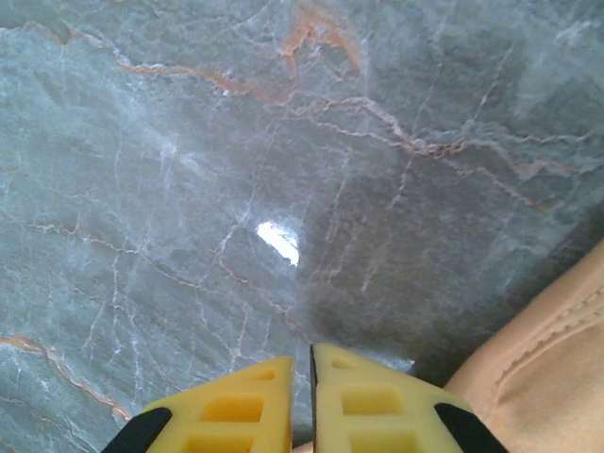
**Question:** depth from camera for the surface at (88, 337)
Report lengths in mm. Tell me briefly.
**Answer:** The camera sees the surface at (88, 337) at a depth of 135 millimetres.

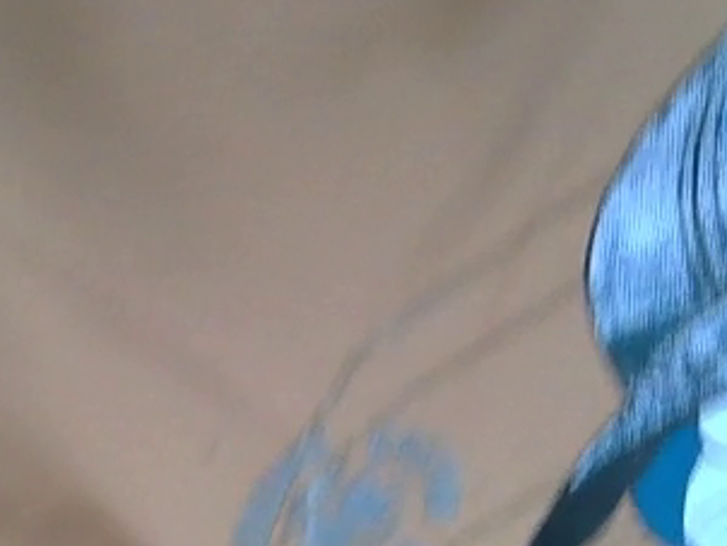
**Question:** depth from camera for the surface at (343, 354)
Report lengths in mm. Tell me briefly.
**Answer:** The camera sees the surface at (343, 354) at a depth of 169 millimetres.

